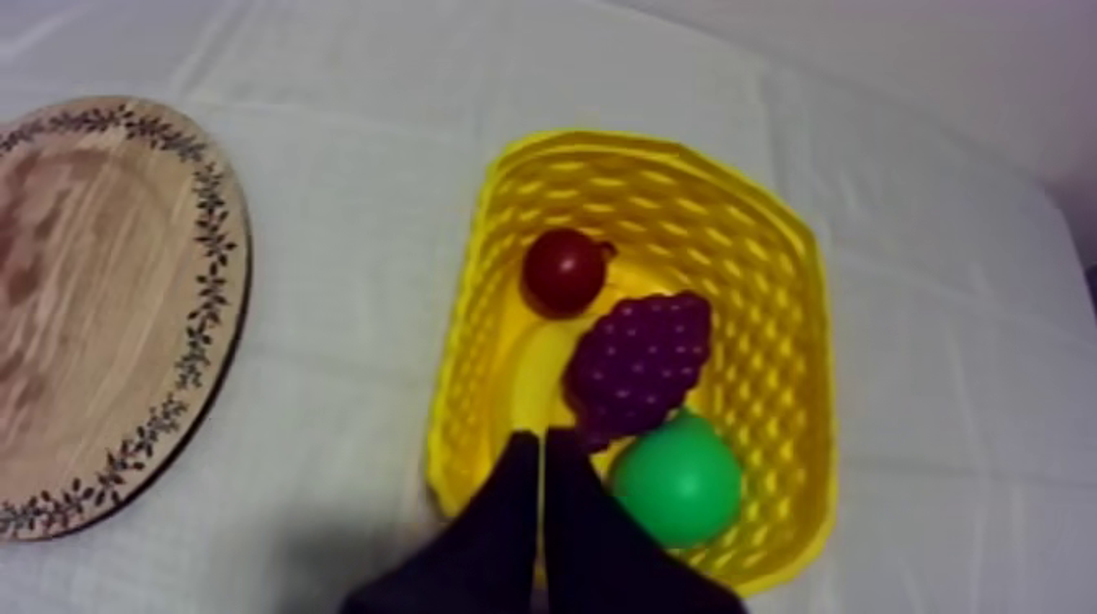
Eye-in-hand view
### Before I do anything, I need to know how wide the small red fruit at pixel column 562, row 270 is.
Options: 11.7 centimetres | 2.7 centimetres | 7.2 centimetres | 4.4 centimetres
4.4 centimetres

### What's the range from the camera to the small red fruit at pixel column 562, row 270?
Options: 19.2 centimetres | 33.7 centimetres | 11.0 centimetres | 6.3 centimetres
33.7 centimetres

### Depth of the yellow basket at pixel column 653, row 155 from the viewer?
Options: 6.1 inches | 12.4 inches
12.4 inches

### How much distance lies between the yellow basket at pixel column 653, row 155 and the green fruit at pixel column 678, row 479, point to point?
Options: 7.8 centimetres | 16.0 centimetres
16.0 centimetres

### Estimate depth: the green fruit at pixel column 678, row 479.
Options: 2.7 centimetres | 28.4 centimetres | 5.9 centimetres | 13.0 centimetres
28.4 centimetres

